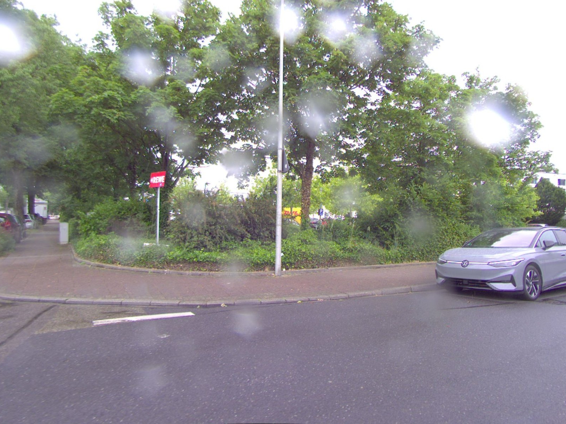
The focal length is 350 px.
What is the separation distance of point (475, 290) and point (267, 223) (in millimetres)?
5952

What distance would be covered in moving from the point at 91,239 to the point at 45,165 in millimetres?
29284

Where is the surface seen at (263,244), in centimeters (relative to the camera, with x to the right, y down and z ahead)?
(-62, 98, 1083)

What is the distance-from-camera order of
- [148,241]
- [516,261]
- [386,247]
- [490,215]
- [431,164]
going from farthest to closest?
[490,215] → [431,164] → [386,247] → [148,241] → [516,261]

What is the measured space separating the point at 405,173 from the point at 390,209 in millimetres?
2443

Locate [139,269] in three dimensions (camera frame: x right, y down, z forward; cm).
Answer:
(-362, 141, 860)

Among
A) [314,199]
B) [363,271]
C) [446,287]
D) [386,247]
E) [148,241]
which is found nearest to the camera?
[446,287]

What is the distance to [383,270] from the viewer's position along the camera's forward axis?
10.0 m

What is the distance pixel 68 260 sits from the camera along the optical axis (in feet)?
31.4

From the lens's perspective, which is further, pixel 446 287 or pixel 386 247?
pixel 386 247

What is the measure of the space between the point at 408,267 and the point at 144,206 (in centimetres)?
1033

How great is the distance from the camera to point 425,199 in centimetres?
1243

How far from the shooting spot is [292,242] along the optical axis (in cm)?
959

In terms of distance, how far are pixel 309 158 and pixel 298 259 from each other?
4719 millimetres

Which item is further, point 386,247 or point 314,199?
point 314,199

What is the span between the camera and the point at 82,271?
26.4ft

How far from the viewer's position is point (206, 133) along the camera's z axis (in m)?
12.6

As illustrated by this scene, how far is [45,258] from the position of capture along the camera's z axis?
9.77m

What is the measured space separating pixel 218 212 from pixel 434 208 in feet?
26.3

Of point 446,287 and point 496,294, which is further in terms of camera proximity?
point 446,287

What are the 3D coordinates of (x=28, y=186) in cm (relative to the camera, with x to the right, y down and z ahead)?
(-2673, -254, 3528)

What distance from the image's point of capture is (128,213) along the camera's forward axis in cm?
1365

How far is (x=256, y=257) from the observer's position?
29.9 ft
